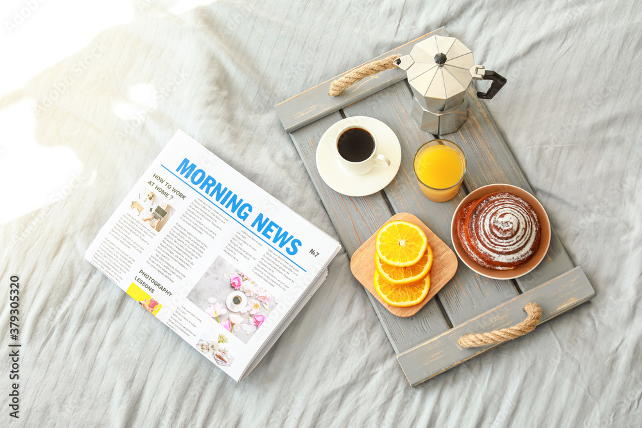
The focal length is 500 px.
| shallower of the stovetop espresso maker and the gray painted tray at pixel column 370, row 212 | the stovetop espresso maker |
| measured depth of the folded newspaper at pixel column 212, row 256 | 874 millimetres |
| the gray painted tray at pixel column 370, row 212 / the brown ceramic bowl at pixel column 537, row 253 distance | 275 millimetres |
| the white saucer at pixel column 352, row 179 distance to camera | 865 millimetres |
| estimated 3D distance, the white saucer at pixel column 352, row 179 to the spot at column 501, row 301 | 318 millimetres |
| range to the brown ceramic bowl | 796 millimetres |
